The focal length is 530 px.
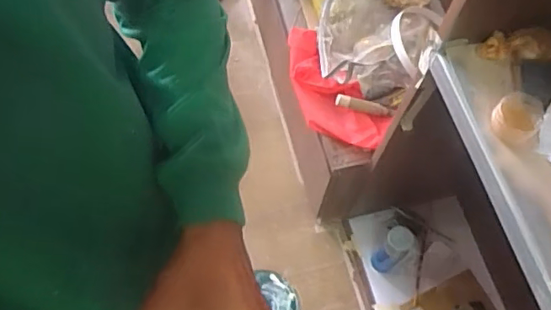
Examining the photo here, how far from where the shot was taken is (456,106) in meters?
0.787

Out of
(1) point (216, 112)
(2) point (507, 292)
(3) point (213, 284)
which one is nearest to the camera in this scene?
(3) point (213, 284)

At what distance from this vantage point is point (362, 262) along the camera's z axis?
1484 millimetres

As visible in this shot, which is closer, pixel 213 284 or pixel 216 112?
pixel 213 284

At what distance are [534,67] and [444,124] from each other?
0.682 m

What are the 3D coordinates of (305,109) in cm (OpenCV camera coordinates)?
(7.1, -10.7, 125.9)

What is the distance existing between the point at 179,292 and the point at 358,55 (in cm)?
100.1

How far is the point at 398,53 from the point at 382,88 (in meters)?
0.087

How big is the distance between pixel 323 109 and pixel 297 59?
14.6 cm

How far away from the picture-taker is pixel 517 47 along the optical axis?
76.7cm

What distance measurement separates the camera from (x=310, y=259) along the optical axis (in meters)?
1.530

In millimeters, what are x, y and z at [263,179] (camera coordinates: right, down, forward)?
(-38, 74, 1651)

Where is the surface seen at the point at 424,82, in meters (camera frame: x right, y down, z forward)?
(0.249, -0.122, 0.888)

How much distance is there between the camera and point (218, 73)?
16.03 inches

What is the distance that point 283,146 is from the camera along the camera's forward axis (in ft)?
5.489

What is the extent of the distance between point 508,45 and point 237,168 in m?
0.560

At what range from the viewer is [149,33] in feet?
1.351

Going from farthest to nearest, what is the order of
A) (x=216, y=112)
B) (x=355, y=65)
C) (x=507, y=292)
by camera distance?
1. (x=507, y=292)
2. (x=355, y=65)
3. (x=216, y=112)

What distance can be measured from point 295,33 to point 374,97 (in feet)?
0.838

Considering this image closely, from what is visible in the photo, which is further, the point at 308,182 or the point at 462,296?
the point at 308,182

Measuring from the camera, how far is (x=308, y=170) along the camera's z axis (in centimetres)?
162.5

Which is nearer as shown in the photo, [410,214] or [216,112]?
[216,112]

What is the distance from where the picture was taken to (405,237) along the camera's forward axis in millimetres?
1268
